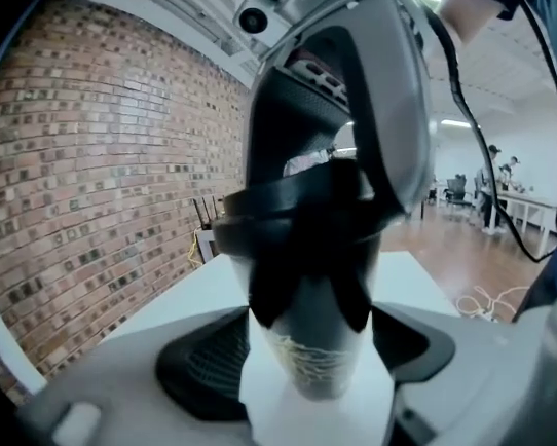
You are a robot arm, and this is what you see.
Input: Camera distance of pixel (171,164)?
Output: 965 millimeters
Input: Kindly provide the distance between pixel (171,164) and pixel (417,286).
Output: 1389 millimeters
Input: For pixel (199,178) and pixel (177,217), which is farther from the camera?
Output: Pixel (199,178)
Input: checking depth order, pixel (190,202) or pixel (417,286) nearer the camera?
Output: Pixel (417,286)
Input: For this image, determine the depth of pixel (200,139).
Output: 1186 millimeters
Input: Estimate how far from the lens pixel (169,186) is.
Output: 961 millimeters
